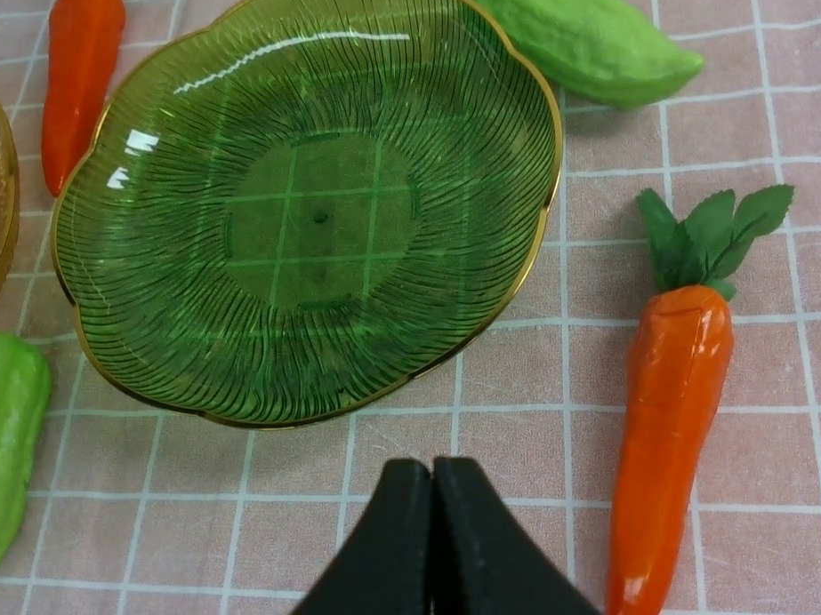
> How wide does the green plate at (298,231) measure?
0.246 m
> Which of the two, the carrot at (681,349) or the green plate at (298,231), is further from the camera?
the green plate
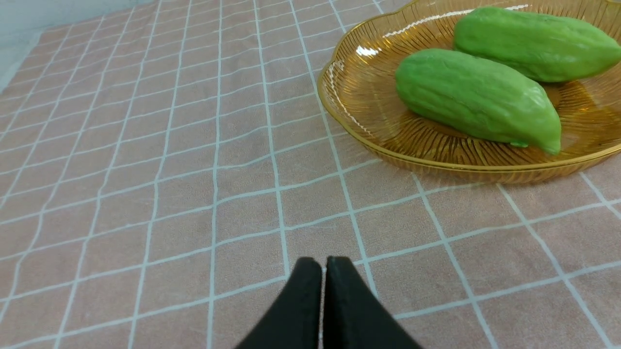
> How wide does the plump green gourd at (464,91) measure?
0.051 m
